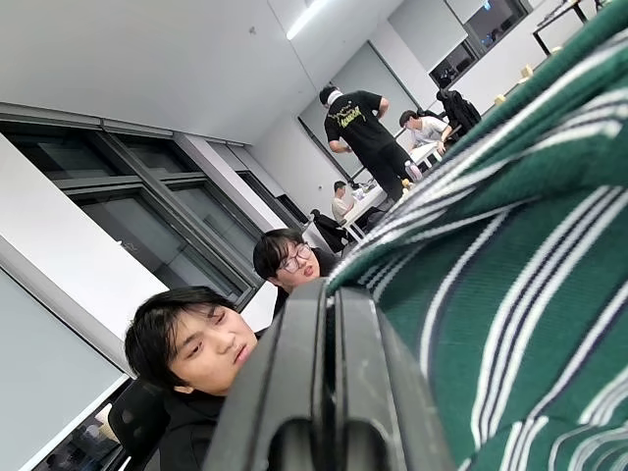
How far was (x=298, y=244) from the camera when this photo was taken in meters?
1.113

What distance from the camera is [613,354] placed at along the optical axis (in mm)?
94

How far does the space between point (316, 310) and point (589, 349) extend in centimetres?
9.0

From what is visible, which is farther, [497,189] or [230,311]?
[230,311]

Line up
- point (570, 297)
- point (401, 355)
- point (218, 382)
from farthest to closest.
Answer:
point (218, 382) → point (570, 297) → point (401, 355)

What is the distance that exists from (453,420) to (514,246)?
6.2 cm

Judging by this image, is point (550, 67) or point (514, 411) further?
point (514, 411)

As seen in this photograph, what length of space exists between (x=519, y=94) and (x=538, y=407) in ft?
0.324

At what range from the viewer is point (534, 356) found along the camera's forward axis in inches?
3.77

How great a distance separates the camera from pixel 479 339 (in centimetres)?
9.6

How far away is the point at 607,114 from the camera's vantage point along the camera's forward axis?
71mm

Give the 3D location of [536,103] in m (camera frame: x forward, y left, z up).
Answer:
(0.072, -0.053, 0.037)

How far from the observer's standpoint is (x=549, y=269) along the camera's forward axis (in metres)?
0.090

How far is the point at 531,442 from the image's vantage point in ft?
0.344

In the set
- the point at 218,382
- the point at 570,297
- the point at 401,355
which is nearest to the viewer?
the point at 401,355

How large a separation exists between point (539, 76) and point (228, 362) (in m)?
0.658

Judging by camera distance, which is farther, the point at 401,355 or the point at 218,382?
the point at 218,382

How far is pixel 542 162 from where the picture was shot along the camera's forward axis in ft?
0.252

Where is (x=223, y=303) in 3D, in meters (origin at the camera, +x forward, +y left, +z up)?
(0.677, 0.221, -0.113)

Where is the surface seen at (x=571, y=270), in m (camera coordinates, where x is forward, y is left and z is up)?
(0.089, -0.076, -0.005)

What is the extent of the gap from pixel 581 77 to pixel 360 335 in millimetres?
79

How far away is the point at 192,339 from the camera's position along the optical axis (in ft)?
1.952
